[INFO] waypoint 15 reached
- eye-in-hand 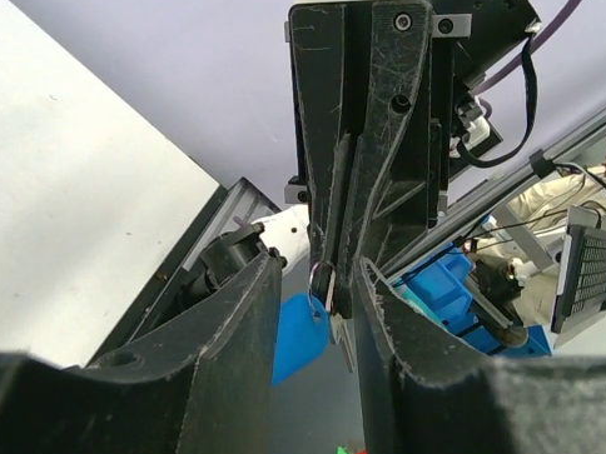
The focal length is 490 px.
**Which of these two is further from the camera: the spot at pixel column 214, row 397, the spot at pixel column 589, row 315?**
the spot at pixel column 589, row 315

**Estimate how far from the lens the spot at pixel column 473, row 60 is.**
26.7 centimeters

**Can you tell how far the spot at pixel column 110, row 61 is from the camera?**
80.7 centimeters

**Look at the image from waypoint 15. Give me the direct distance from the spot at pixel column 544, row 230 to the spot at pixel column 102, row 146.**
71.6 centimeters

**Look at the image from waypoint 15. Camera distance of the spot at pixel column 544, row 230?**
82.7 centimeters

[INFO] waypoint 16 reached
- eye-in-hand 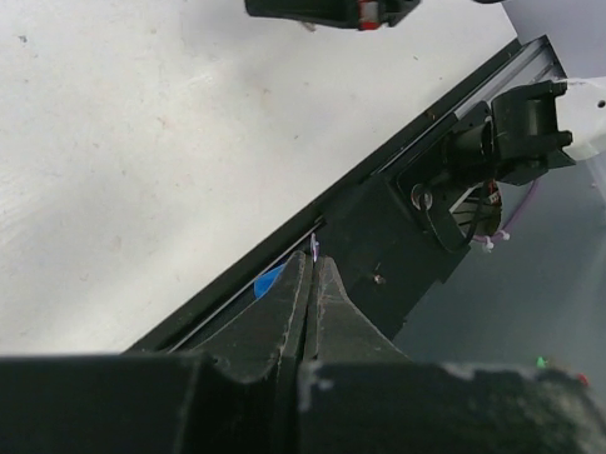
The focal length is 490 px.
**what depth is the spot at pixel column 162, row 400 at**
3.3 centimeters

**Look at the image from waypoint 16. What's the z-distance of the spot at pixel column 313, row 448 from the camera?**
3.1 centimeters

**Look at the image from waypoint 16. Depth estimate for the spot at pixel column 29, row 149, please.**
34.3 centimeters

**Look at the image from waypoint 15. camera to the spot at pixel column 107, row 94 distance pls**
75.8 centimeters

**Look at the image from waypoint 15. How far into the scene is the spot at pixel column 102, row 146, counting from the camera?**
68.7 centimeters

